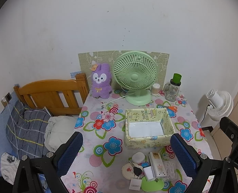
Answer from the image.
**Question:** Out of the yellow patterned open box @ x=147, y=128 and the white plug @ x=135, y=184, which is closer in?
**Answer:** the white plug

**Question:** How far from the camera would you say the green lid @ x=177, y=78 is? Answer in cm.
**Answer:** 54.2 centimetres

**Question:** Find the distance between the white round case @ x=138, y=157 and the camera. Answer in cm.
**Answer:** 36.0 centimetres

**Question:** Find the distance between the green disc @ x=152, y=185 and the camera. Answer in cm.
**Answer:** 26.4 centimetres

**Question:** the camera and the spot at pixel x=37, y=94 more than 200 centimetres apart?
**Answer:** nope

